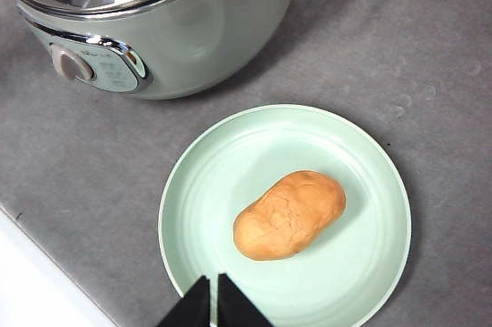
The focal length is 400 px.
Listing them right to left as the camera sees them, which should I name first, the steamer or the potato?
Answer:
The potato.
Moving the potato only sideways to close the gap with the steamer, does it go right or left?
Answer:
Left.
If this photo were printed mirror-reversed across a two-page spread, which page would the green plate seen at (366, 157) be on, left or right?
Answer:
Left.
